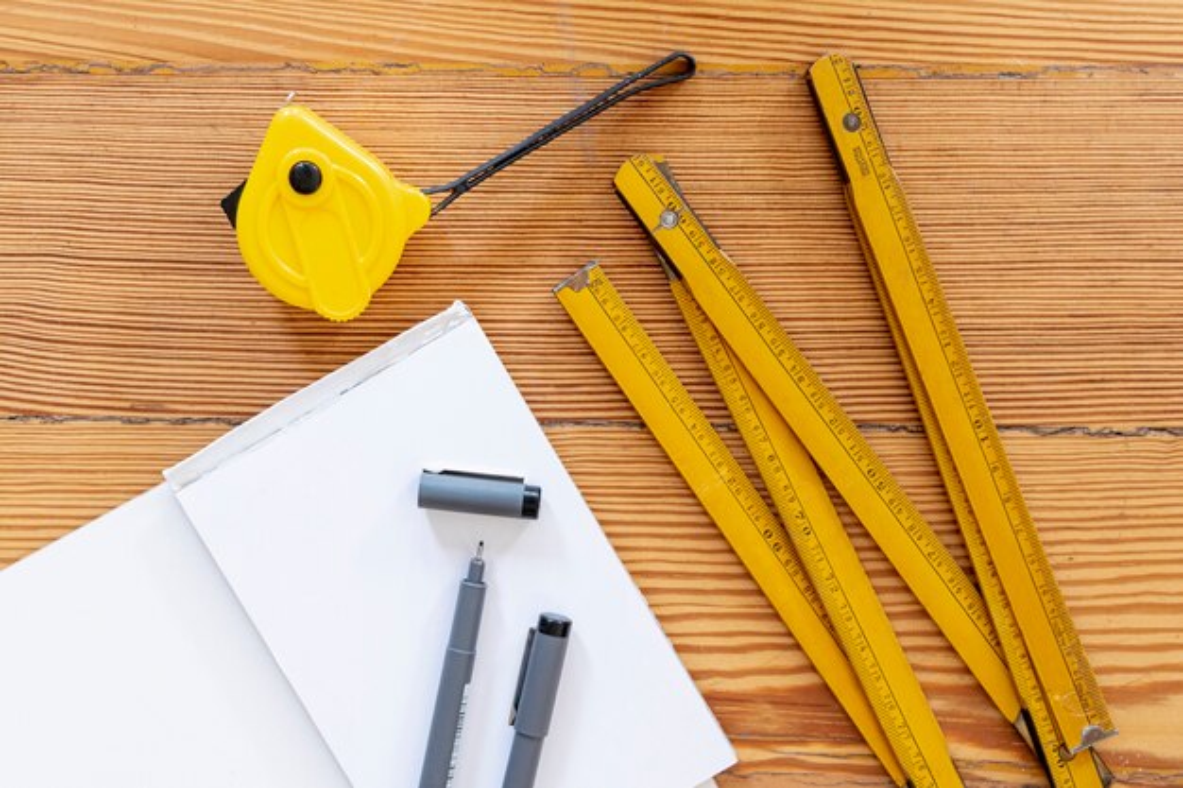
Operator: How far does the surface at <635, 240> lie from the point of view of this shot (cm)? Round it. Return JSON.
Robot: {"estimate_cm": 49}
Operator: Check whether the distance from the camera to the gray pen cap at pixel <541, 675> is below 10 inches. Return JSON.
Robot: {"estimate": false}
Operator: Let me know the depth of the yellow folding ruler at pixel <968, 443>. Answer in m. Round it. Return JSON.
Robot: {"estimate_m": 0.48}
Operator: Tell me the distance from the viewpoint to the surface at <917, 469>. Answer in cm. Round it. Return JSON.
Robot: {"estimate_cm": 49}
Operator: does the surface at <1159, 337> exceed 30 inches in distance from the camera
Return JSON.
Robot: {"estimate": false}
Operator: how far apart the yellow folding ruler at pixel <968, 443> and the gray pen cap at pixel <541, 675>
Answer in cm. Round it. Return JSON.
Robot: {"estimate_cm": 15}
